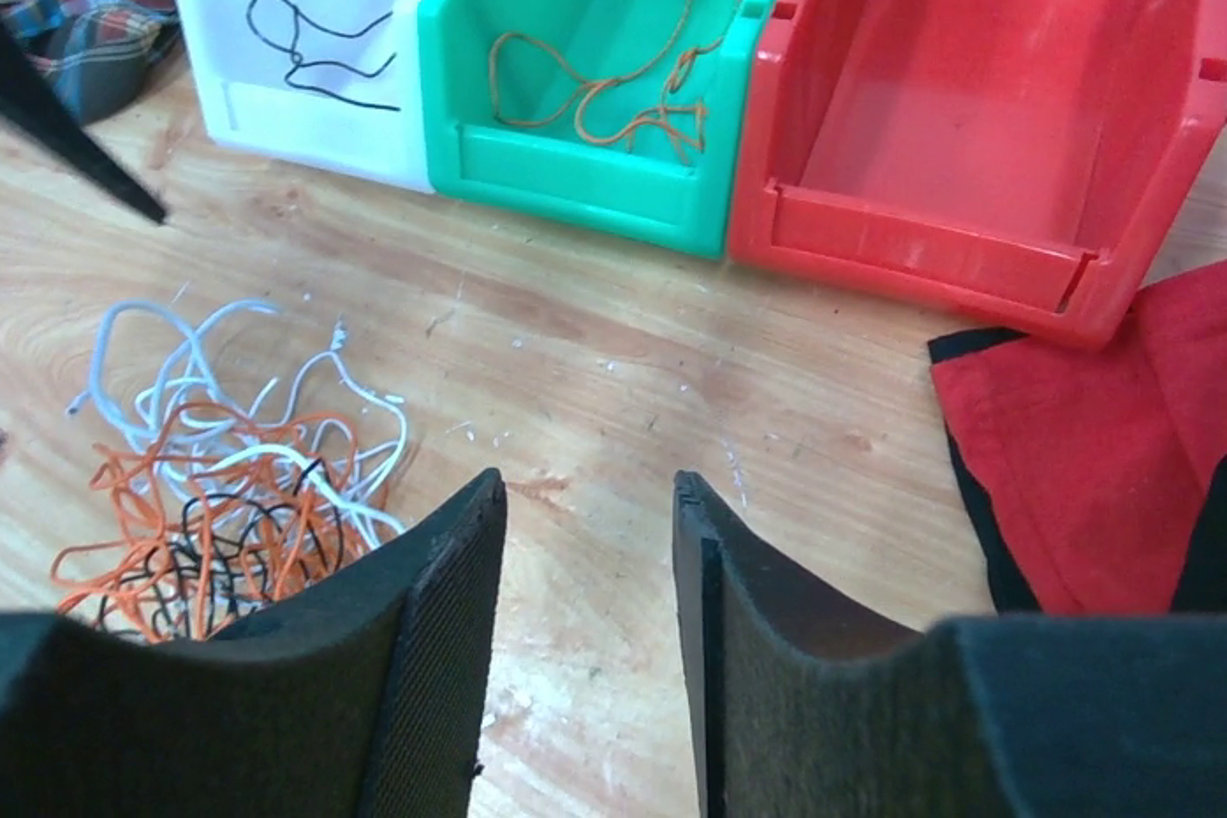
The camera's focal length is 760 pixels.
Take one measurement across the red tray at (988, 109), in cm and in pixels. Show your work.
True size: about 12.0 cm
Edges: (749, 98), (1200, 165)
Size in pixels = sqrt((1200 - 749)^2 + (165 - 98)^2) = 456 px
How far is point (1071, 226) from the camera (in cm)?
26.3
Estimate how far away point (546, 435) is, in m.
0.28
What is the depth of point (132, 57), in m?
0.38
